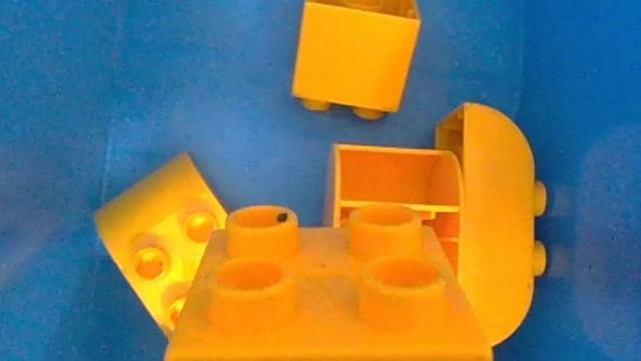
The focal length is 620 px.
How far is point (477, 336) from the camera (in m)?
0.06
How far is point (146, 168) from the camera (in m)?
0.18
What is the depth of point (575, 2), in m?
0.16
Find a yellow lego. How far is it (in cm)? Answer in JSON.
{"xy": [361, 21], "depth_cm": 16.4}
